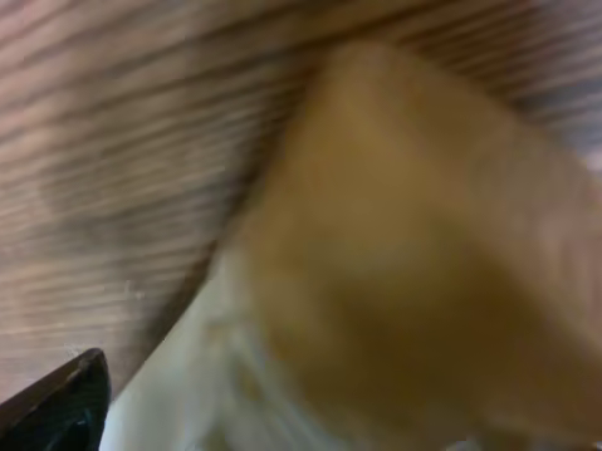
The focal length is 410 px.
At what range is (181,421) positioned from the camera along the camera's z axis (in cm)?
11.6

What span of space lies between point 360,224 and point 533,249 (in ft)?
0.102

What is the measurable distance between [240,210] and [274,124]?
2.1 cm

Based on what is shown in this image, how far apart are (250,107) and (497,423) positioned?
0.231 ft

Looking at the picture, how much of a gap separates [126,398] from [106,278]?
0.046m

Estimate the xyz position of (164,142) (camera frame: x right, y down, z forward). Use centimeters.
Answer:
(-2.9, -1.8, 8.5)

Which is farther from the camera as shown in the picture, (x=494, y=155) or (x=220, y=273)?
(x=220, y=273)

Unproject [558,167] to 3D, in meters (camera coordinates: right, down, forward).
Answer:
(0.045, -0.010, 0.075)

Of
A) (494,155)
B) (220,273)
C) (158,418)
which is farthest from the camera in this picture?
(158,418)

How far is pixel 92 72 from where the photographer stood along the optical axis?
80 millimetres

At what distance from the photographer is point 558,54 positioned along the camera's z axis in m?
0.067

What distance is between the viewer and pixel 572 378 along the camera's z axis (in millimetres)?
83

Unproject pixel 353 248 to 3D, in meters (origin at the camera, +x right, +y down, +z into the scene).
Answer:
(0.010, 0.005, 0.083)

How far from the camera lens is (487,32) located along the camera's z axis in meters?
0.067

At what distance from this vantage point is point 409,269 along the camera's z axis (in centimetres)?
8.1

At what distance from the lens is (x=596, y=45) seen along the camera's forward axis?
6.6 cm

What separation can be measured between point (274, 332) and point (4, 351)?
0.107 meters

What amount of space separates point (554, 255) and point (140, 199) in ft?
0.282

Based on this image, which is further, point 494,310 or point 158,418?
point 158,418

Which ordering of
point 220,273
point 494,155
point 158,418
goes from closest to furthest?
1. point 494,155
2. point 220,273
3. point 158,418

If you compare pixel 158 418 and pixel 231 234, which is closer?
pixel 231 234

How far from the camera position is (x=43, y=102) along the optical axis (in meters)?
0.085

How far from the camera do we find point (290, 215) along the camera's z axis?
8.5cm
